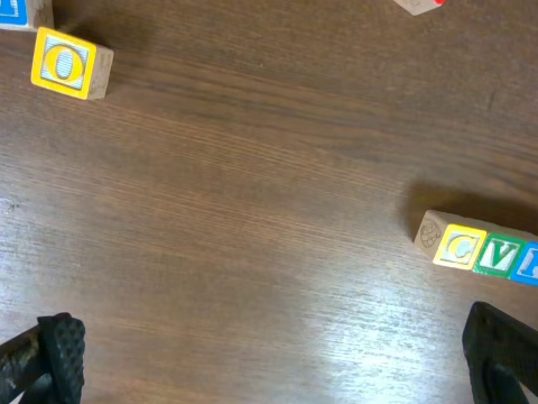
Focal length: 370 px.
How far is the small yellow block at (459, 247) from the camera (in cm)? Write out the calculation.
Real size: about 2.9 cm
Opposite edges: (452, 266), (467, 227)
Size in the image = sqrt((467 - 452)^2 + (266 - 227)^2) = 42 px
Depth = focal length * real size / size in the image = 370 * 2.9 / 42 = 25.5 cm
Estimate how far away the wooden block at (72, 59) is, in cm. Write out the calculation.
Real size: about 3.0 cm
Opposite edges: (61, 93), (79, 40)
Size in the image = sqrt((79 - 61)^2 + (93 - 40)^2) = 56 px
Depth = focal length * real size / size in the image = 370 * 3.0 / 56 = 19.8 cm
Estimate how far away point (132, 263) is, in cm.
26.6
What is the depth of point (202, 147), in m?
0.244
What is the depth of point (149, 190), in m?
0.250
